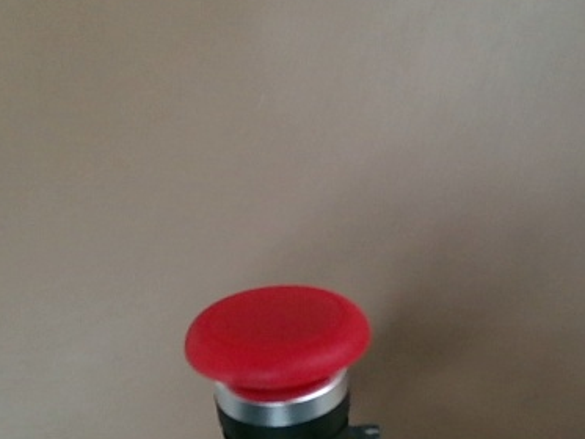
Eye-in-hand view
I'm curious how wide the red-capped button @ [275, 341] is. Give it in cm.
It's about 3.9 centimeters across.
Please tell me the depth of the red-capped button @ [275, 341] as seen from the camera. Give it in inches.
About 5.1 inches.
